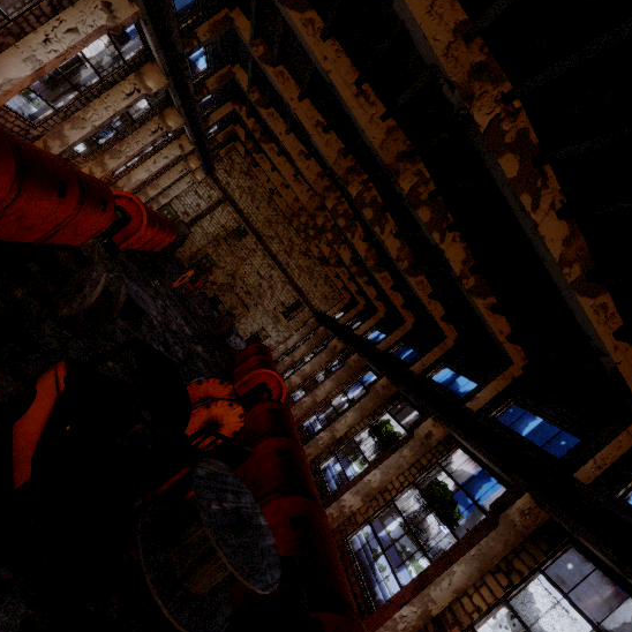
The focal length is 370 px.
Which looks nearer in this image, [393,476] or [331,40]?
[331,40]

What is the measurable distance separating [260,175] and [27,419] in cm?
3050

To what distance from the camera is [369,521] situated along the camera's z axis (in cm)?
1314

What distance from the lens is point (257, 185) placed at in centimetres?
3282

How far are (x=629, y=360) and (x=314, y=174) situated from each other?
16134 mm

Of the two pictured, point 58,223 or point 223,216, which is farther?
point 223,216

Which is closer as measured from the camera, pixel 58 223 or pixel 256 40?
pixel 58 223

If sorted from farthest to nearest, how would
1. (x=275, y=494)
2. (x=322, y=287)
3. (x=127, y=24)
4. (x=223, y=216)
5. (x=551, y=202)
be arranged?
(x=322, y=287) → (x=223, y=216) → (x=127, y=24) → (x=275, y=494) → (x=551, y=202)

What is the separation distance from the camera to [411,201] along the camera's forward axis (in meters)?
12.5

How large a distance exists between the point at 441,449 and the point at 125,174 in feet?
75.3

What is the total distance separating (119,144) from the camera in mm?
18114

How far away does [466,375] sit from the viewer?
53.9 ft

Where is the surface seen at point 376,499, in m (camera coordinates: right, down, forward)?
(2.12, 6.55, 13.70)

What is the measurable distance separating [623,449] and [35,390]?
13224mm

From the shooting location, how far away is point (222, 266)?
3332cm

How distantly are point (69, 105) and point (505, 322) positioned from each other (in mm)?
18232

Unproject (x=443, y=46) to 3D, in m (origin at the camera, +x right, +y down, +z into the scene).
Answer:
(2.59, -5.53, 7.41)

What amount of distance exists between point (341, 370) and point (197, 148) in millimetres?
17249

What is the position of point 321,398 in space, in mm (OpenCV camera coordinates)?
(248, 4921, 22608)

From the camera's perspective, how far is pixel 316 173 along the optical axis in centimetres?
2041

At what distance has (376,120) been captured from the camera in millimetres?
11794

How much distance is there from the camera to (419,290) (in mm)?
17924

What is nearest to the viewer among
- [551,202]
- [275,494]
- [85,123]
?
[551,202]
